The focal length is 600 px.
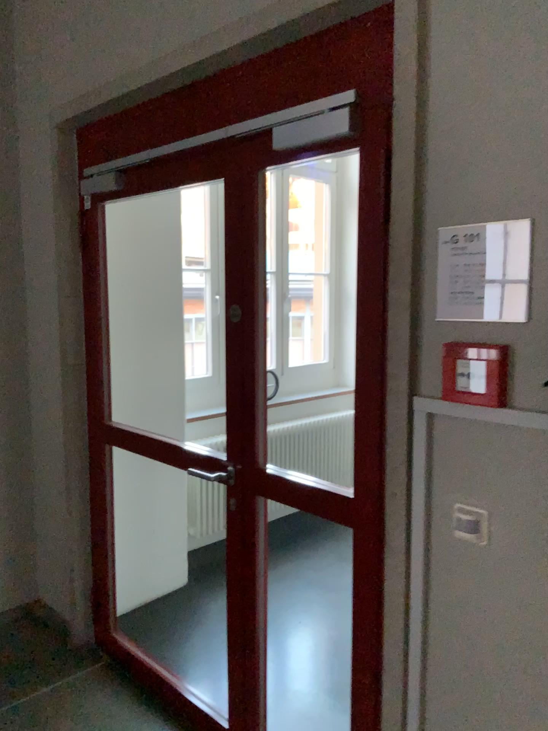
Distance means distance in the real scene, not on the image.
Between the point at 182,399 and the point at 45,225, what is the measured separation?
1239 millimetres

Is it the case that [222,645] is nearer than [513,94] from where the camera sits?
No

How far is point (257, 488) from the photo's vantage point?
1955 millimetres

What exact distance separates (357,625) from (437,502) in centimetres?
51

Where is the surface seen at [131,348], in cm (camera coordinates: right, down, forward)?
(-73, -5, 313)

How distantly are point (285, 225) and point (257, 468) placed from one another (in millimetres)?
3067

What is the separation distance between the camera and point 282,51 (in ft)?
5.83

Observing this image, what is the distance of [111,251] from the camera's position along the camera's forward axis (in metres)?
2.97

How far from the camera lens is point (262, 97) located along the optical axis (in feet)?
6.03

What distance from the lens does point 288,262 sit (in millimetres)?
4723

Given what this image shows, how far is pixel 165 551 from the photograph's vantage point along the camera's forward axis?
3.38m

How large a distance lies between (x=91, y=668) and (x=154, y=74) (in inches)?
98.4

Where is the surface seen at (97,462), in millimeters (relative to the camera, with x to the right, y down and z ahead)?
(-782, 467, 2689)

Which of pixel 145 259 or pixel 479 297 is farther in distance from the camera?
pixel 145 259

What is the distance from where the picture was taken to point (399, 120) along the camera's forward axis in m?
1.42

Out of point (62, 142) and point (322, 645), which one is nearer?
point (62, 142)

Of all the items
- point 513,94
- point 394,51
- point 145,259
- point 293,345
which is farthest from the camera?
point 293,345

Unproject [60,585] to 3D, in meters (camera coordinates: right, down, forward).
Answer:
(-1.09, 1.17, 3.10)

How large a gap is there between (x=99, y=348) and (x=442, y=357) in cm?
175

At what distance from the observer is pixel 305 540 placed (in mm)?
4004

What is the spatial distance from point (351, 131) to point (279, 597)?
2.54 metres

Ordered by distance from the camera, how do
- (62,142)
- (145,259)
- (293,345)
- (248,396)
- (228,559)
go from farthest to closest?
1. (293,345)
2. (145,259)
3. (62,142)
4. (228,559)
5. (248,396)

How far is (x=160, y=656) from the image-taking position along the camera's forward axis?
2771 millimetres
